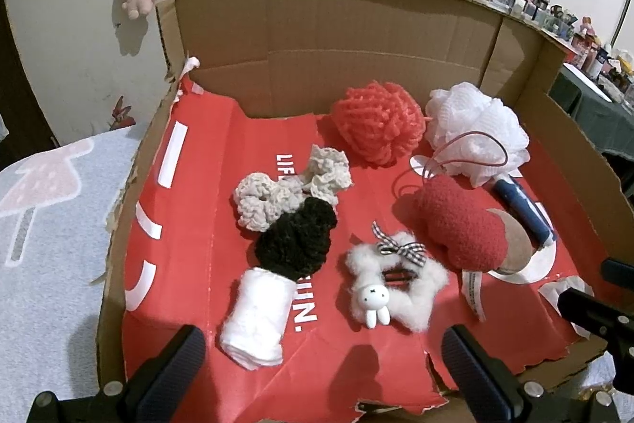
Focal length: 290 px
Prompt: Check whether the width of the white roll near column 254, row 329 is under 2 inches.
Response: Yes.

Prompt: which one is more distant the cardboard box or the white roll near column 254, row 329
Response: cardboard box

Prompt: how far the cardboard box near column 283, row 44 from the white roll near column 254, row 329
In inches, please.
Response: 8.3

